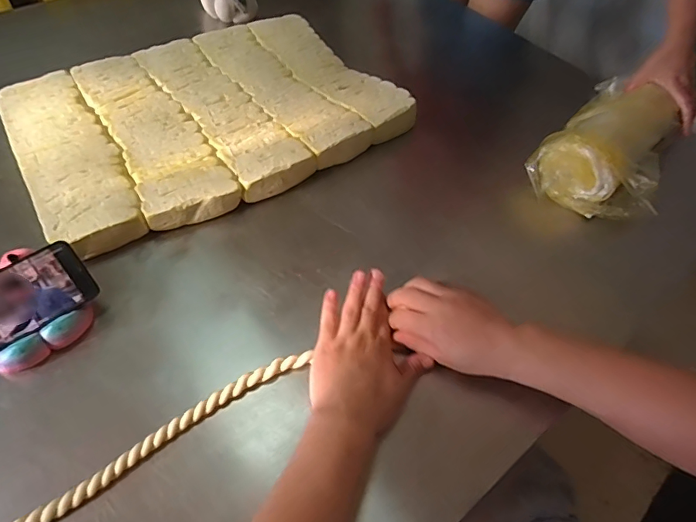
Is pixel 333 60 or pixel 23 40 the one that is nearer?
pixel 333 60

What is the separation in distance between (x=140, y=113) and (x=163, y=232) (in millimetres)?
211

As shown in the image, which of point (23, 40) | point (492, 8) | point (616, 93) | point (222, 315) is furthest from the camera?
point (492, 8)

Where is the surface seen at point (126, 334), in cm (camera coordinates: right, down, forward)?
(-26.3, 8.6, 54.1)

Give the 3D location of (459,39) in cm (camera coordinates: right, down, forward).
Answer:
(26.1, -52.1, 106.1)

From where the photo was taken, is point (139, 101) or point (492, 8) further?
point (492, 8)

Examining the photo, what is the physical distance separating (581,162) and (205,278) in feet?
1.75

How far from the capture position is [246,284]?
1.943 ft

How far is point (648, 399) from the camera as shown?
42.6 centimetres

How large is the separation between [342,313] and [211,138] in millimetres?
337

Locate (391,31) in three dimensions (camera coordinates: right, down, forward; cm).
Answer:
(11.5, -60.9, 119.1)

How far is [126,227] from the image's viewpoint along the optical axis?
22.84 inches

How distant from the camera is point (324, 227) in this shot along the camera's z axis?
657mm

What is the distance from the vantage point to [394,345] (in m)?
0.53

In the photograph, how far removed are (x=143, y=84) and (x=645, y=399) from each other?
0.79 metres

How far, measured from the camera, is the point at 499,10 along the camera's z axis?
1059 mm

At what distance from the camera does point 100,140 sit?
64.6 cm

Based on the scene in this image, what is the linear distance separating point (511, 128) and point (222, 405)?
0.87m

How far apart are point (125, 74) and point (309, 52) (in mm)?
318

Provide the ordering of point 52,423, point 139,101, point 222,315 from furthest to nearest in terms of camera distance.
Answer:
1. point 139,101
2. point 222,315
3. point 52,423

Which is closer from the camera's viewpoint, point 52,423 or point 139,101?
point 52,423

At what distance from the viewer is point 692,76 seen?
2.316ft

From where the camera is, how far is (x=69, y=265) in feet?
1.66
